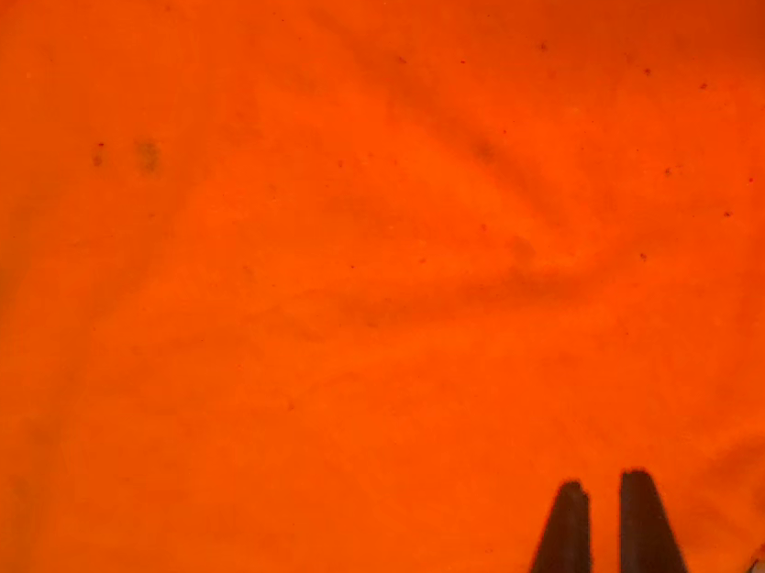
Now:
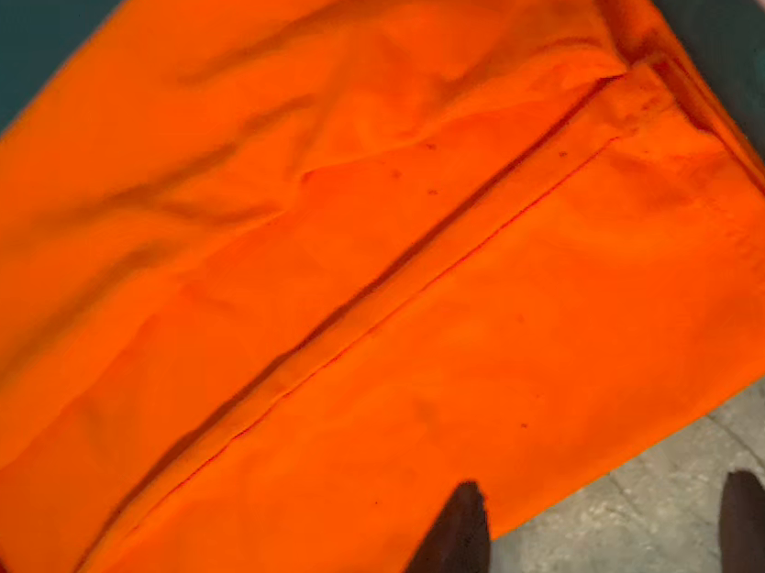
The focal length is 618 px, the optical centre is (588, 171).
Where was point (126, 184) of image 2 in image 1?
out of view
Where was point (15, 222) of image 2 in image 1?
out of view
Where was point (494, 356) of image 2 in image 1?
[488, 135]
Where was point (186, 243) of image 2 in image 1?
out of view
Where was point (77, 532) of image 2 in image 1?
out of view
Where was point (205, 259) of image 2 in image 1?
out of view
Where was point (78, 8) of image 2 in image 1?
out of view
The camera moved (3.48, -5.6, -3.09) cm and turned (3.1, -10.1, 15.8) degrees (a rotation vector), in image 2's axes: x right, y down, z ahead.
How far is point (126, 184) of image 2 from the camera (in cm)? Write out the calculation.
Match in image 1: out of view, so can't triangulate
Estimated depth ≈ 23.2 cm
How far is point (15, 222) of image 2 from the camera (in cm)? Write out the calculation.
Match in image 1: out of view, so can't triangulate
Estimated depth ≈ 24.8 cm
